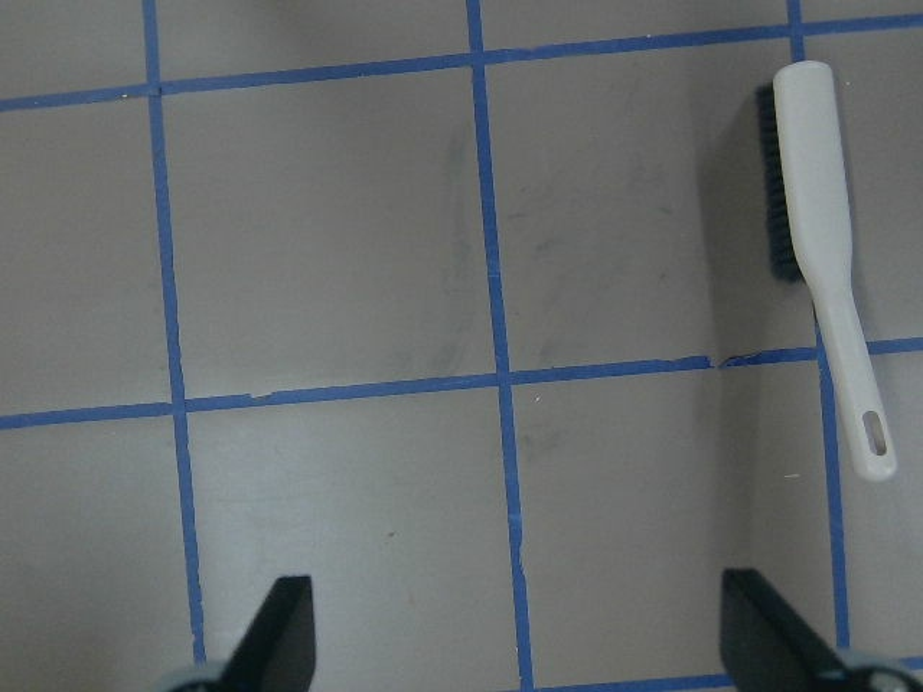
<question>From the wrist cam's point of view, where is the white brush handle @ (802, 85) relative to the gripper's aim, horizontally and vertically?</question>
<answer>Jog 8.5 in to the right and 8.1 in up.</answer>
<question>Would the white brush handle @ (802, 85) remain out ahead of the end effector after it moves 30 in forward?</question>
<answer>No</answer>
